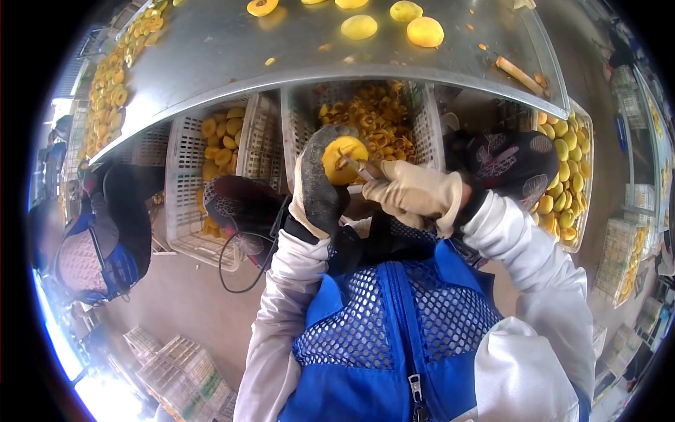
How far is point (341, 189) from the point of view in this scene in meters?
0.305

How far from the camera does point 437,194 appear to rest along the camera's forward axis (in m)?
0.232

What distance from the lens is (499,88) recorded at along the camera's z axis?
244mm

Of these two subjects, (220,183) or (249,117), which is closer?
(220,183)

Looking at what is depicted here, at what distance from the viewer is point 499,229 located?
209 millimetres

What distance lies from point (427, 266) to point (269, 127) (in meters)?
0.614

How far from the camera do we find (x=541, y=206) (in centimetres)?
46.1

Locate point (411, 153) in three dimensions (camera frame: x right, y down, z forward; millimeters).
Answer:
(170, -203, 648)

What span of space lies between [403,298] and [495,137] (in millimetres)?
407

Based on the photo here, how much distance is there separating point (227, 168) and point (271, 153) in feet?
0.658

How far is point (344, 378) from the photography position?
152mm

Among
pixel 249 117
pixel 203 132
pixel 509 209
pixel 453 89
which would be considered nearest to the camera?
pixel 509 209

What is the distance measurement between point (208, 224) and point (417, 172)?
762 millimetres

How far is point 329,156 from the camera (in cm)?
27.2

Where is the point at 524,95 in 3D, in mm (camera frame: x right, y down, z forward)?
(287, -211, 243)

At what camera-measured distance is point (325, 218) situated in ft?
0.957

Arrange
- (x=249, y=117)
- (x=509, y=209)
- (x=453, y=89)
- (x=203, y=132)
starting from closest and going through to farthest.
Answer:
(x=509, y=209)
(x=453, y=89)
(x=249, y=117)
(x=203, y=132)

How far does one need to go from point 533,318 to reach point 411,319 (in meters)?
0.170

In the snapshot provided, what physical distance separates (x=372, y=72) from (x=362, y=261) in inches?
10.54

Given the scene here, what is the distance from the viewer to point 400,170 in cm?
24.9

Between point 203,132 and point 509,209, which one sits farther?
point 203,132

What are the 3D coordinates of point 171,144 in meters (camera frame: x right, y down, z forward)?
(-0.623, -0.246, 0.484)

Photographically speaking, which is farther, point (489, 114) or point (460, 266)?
point (489, 114)
